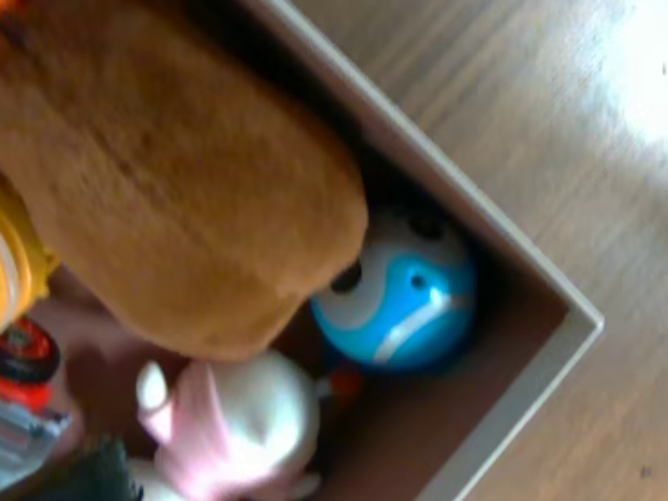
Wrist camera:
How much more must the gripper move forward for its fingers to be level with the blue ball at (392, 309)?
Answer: 0.090 m
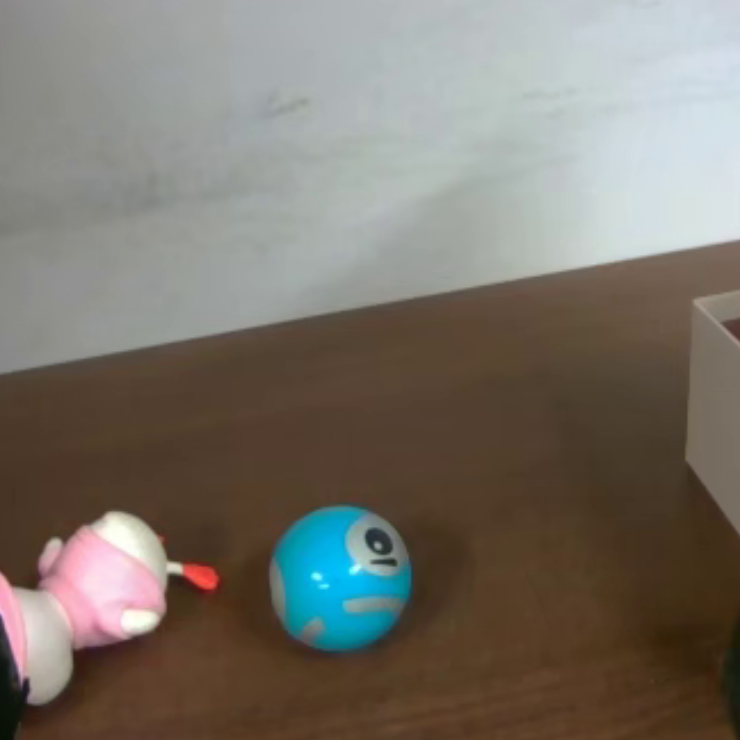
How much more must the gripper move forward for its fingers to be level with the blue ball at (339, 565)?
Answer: 0.157 m
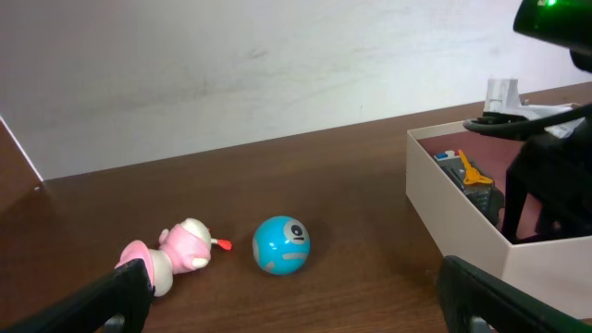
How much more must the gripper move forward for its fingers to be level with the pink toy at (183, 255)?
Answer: 0.175 m
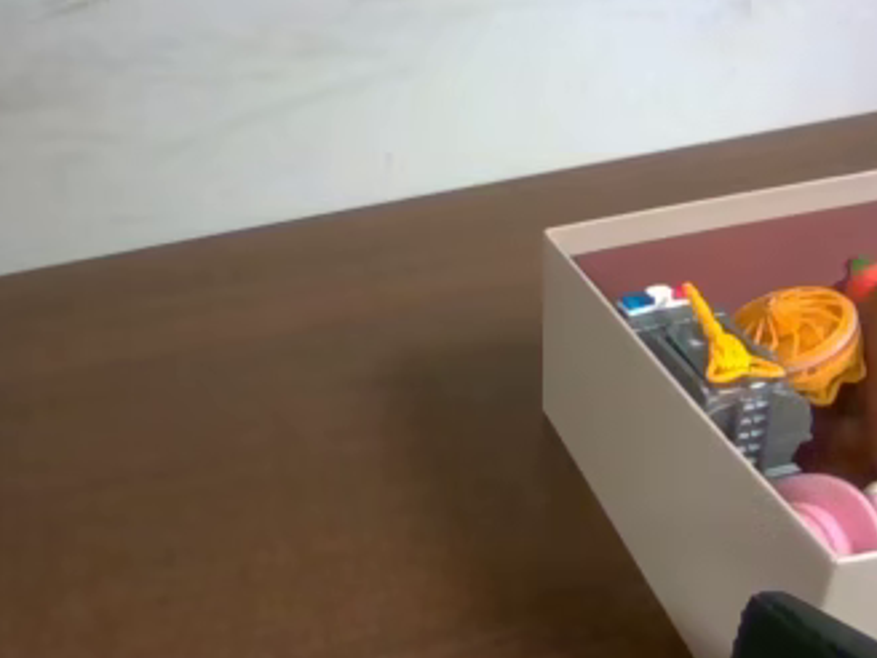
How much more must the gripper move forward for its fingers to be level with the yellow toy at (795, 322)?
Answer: 0.230 m
